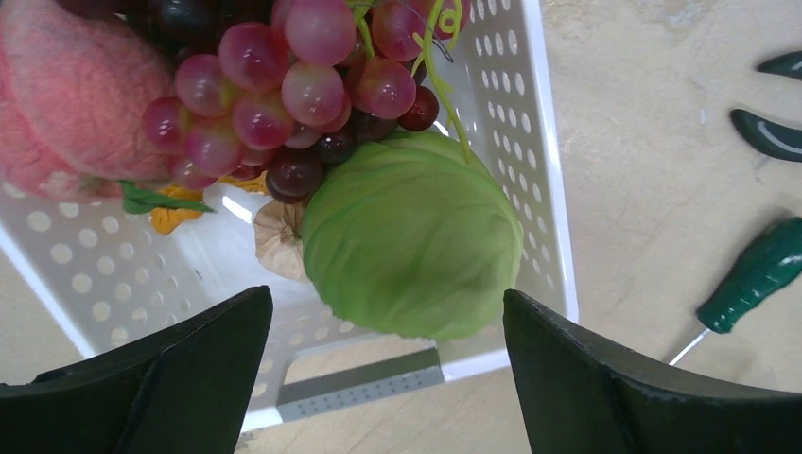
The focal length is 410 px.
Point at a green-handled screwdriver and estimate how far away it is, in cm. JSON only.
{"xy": [767, 267], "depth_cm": 25.0}
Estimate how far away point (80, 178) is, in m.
0.145
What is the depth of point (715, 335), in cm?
29.3
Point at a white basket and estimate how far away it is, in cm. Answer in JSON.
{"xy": [121, 279], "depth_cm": 19.4}
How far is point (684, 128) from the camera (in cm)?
23.4
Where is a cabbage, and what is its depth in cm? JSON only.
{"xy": [413, 235], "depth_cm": 14.8}
